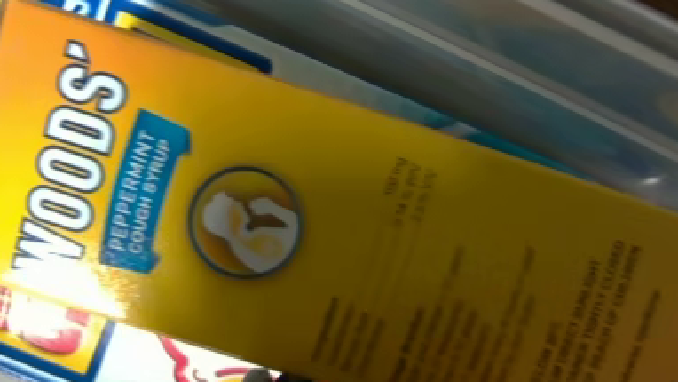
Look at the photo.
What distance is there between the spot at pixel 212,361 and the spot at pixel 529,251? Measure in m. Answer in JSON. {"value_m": 0.087}
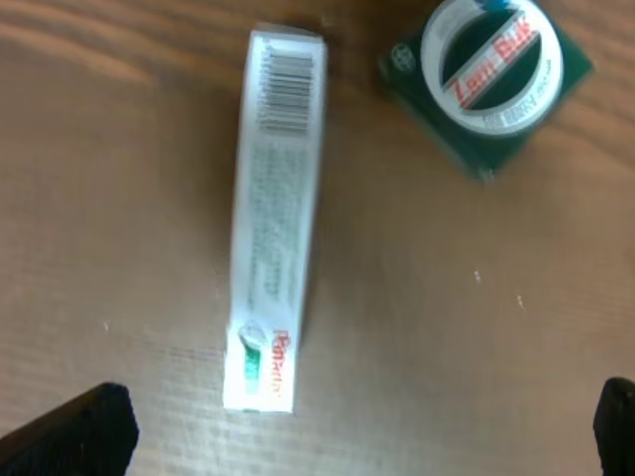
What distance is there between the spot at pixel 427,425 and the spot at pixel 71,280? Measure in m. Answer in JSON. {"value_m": 0.164}
